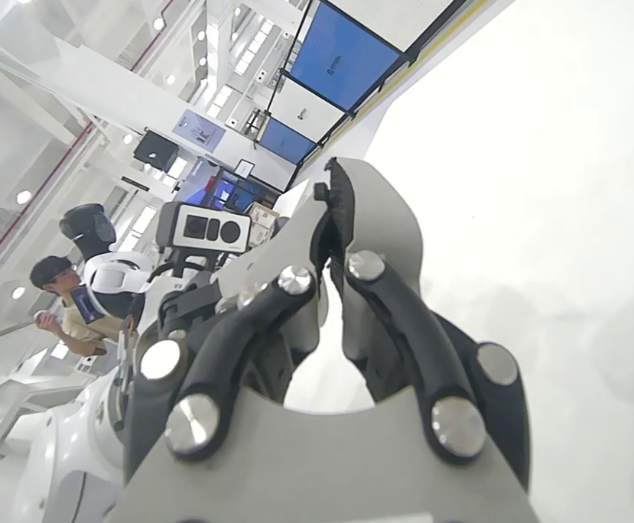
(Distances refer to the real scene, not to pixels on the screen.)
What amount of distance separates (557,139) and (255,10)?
7.206 metres

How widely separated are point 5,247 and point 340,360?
6920 mm

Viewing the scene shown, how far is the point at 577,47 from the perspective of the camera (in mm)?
232

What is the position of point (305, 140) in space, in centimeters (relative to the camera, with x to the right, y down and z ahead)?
(-13.4, -189.0, 502.2)

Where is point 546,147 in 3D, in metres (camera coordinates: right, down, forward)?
(0.169, -0.084, 0.229)

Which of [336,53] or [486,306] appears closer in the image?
[486,306]

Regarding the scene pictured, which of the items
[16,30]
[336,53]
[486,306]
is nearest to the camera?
[486,306]

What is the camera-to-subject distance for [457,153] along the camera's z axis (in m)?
0.338

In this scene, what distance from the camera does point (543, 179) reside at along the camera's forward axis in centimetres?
22.3

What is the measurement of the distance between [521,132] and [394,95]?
9.507 ft

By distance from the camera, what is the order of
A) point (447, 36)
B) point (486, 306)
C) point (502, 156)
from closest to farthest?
point (486, 306) < point (502, 156) < point (447, 36)

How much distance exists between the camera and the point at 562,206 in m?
0.202

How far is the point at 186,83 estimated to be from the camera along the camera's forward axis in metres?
6.227

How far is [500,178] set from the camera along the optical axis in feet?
0.861

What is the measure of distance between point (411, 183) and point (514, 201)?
17.8cm

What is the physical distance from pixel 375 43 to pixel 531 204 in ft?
10.260

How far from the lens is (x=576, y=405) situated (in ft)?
0.537

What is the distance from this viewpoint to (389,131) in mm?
576

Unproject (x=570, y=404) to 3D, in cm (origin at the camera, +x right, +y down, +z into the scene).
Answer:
(11.6, 6.2, 16.6)

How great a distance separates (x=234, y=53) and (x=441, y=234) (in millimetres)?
7077

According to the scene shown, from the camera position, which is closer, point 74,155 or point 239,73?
point 74,155

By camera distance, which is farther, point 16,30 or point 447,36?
point 16,30

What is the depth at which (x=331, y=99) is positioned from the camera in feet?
12.255
